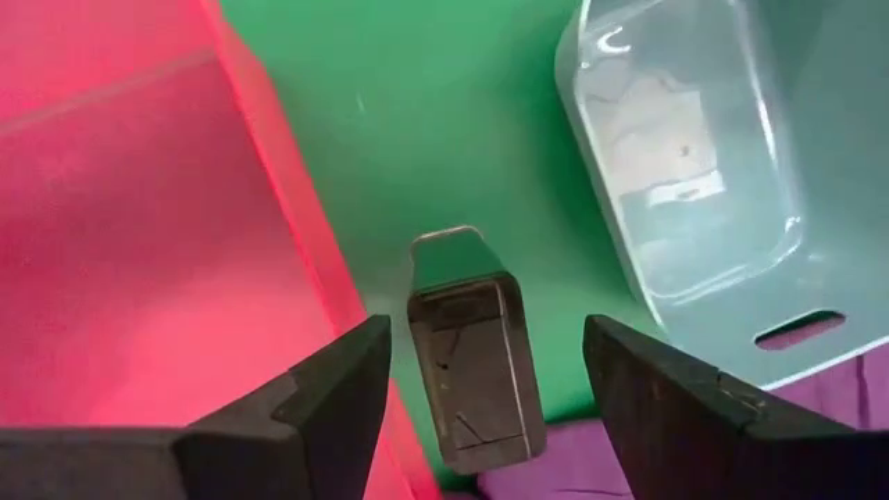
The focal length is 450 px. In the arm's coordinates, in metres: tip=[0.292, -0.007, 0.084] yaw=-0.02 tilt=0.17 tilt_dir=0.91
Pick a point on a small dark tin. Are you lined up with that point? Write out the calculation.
Small dark tin: pixel (472, 367)
Going straight down, the gripper lands at: (485, 322)
Offset right in the image: about -0.003 m
Offset up in the image: about -0.012 m
Image right, in the arm's axes = (cos(yaw), sin(yaw)) = (cos(-0.02), sin(-0.02)) = (1.000, -0.020)
Image up, in the arm's axes = (-sin(yaw), cos(yaw)) = (0.020, 1.000)
Move = offset right * image right + offset up * image up = -0.003 * (1.000, -0.020) + (-0.012) * (0.020, 1.000) = (-0.003, -0.012) m
Target = tip + move = (0.292, -0.007) + (-0.003, -0.012) = (0.289, -0.019) m
Length of the move = sqrt((-0.003)^2 + (-0.012)^2) = 0.012 m
Lined up (within 0.02 m)? 0.012 < 0.02, so yes
